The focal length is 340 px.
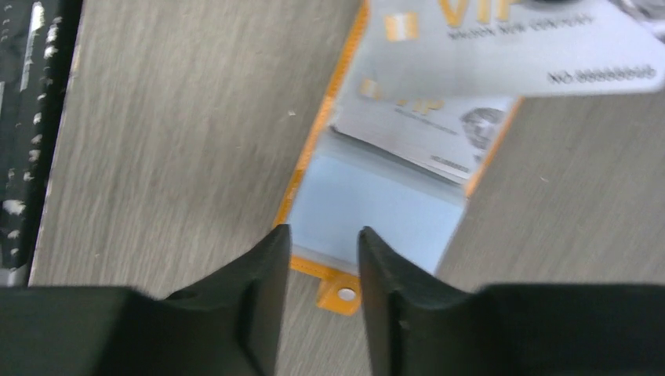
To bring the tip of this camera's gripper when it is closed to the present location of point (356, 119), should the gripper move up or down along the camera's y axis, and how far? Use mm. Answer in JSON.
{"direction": "up", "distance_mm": 56}

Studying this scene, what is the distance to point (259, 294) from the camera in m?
0.084

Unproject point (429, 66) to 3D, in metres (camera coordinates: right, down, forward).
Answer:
(0.035, -0.044, 0.119)

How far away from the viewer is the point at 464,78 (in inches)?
4.49

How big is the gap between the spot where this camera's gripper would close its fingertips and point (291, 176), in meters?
0.054

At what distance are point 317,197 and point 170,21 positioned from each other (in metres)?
0.113

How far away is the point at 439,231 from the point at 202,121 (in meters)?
0.144

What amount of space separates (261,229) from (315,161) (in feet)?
0.176

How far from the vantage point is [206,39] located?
167 mm

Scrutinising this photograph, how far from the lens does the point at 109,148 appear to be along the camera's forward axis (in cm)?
17.6

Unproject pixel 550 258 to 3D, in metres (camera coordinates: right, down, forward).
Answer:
(0.152, 0.045, 0.229)

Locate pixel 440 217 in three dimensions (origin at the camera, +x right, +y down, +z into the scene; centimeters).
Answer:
(6.4, 1.4, 19.3)

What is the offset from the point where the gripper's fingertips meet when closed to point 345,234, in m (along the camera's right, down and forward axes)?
(0.012, 0.005, 0.039)

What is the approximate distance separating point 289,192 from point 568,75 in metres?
0.136

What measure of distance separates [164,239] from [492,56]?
18.4 cm

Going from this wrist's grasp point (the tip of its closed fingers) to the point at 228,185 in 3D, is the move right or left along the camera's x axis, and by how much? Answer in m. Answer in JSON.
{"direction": "left", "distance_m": 0.053}

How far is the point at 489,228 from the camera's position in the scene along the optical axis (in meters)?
0.217

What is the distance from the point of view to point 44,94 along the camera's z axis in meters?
0.165

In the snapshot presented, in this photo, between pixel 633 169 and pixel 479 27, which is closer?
pixel 479 27

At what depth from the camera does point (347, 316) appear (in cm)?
22.3

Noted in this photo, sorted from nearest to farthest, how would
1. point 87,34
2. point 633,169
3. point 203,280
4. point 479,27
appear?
1. point 203,280
2. point 479,27
3. point 87,34
4. point 633,169

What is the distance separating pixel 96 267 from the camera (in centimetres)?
19.3

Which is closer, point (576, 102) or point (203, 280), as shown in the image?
point (203, 280)

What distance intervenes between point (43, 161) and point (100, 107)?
0.140 feet

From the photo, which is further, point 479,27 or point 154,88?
point 154,88

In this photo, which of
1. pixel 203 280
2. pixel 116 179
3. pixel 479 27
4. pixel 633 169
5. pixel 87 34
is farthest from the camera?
pixel 633 169

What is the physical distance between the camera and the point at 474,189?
208mm
